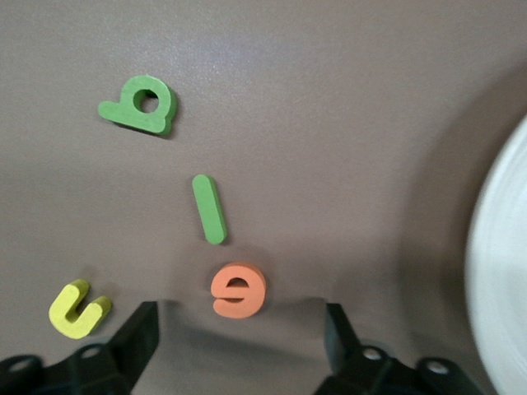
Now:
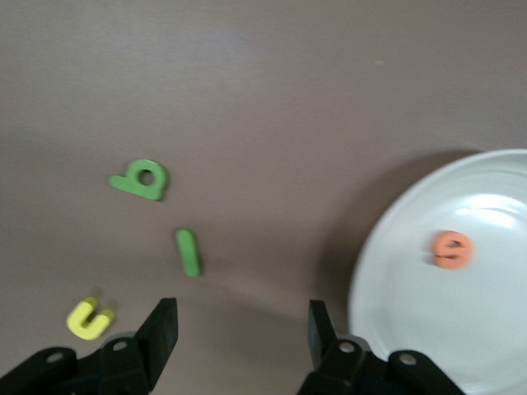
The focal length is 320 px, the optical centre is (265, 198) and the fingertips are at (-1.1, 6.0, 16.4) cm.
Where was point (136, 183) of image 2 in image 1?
[133, 111]
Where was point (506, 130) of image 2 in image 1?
out of view
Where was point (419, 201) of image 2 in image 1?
out of view
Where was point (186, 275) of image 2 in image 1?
[208, 244]
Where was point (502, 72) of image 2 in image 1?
out of view
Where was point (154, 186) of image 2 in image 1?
[159, 113]
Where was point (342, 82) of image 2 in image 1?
out of view
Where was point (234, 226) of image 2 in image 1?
[273, 170]
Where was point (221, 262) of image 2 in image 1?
[257, 226]
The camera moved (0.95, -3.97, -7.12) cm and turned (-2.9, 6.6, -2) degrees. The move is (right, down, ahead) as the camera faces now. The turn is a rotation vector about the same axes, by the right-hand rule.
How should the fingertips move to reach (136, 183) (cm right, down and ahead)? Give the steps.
Match in image 1: (133, 111)
Lens distortion: small
Without the rotation = (133, 111) rotated by (2.9, -6.6, 2) degrees = (89, 82)
Shift in y = 82 − 183 = -101 px
Pixels from centre = 82 − 198 = -116 px
Depth = (focal length × move down − pixels from centre × move ahead) ÷ shift = (320 × (-3.97) − (-116) × (-7.12)) ÷ (-101) = (-1270.4 − 825.92) ÷ (-101) = -2096.32 ÷ (-101) = 20.8 cm
Right of the camera = (x − centre x) × depth ÷ focal length = (136 − 265) × 20.8 ÷ 320 = -8.4 cm
Down from the camera = (y − centre y) × depth ÷ focal length = (183 − 198) × 20.8 ÷ 320 = -1.0 cm
From the fingertips = (right, down, depth) − fingertips = (-8.4, -1.0, 20.8) − (-1.1, 6.0, 16.4) = (-7.3, -7.0, 4.4) cm
Between the fingers? no
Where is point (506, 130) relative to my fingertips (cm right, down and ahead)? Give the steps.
Match in image 1: out of view, so can't triangulate
Depth ≈ 21.5 cm
Right of the camera ≈ 16.4 cm
Down from the camera ≈ -4.7 cm
From the fingertips = (right, down, depth) − fingertips = (16.4, -4.7, 21.5) − (-1.1, 6.0, 16.4) = (17.5, -10.7, 5.1) cm
Between the fingers? no
